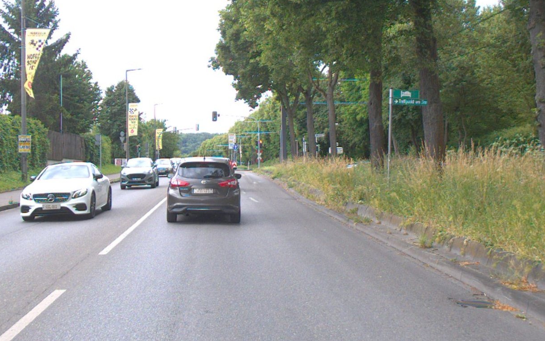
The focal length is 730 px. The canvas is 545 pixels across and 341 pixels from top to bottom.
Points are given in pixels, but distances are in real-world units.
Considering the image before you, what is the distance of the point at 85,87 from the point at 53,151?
21.2m

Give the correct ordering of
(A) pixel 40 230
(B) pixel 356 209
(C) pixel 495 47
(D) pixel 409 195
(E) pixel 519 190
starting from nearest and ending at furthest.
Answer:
1. (E) pixel 519 190
2. (D) pixel 409 195
3. (A) pixel 40 230
4. (B) pixel 356 209
5. (C) pixel 495 47

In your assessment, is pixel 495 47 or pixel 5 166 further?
pixel 495 47

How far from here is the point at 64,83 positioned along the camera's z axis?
230 feet

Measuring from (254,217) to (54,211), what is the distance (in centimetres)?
528

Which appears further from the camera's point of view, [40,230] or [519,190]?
[40,230]

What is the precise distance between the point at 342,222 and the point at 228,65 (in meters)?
27.9

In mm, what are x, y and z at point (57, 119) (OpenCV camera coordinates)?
(-17577, -3932, 58408)

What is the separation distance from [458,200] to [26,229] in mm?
9754

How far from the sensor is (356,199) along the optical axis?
771 inches

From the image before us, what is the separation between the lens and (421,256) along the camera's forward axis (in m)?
11.6

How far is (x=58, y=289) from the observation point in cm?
836

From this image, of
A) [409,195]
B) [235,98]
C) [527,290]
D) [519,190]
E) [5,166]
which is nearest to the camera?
[527,290]

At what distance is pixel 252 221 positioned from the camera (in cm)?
1799

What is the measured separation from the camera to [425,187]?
13.7 m

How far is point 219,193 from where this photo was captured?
16.5m

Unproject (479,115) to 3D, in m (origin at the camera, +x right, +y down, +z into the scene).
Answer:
(16.49, -4.19, 58.89)

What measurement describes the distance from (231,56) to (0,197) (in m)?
26.8

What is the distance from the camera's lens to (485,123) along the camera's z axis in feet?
192

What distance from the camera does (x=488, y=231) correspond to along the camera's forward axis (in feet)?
32.6

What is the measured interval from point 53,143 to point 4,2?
1364cm

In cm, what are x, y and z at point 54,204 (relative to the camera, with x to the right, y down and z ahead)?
(-564, 82, 1846)

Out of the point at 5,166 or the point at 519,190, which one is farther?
the point at 5,166
